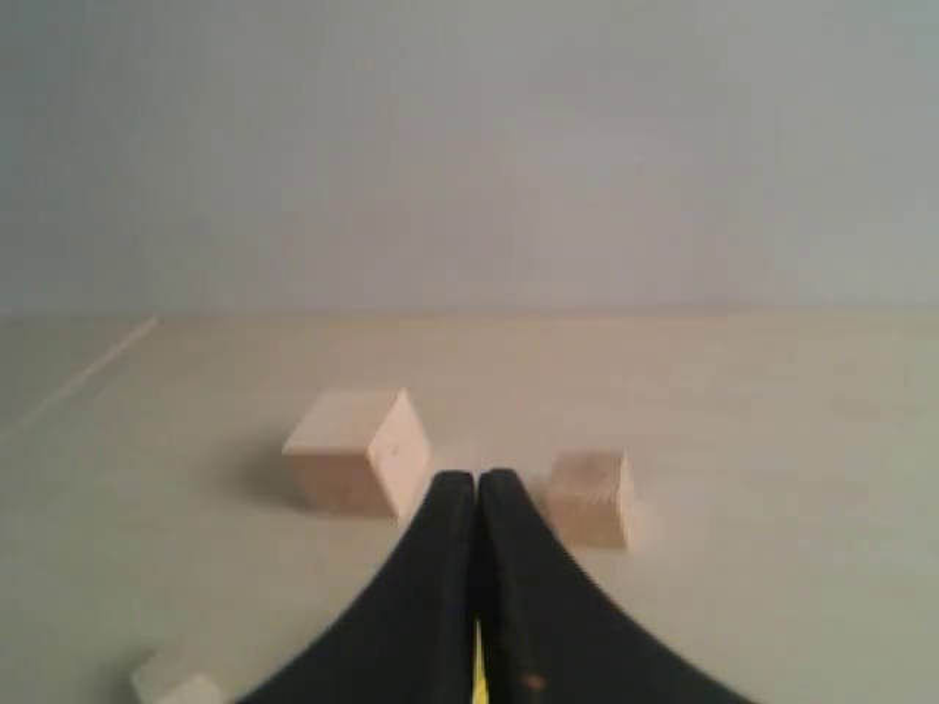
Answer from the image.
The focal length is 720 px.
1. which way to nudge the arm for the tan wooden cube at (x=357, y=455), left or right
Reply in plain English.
Going by the photo, left.
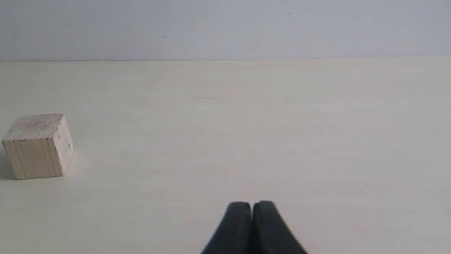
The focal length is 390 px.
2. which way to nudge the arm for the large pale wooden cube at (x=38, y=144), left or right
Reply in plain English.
Going by the photo, left.
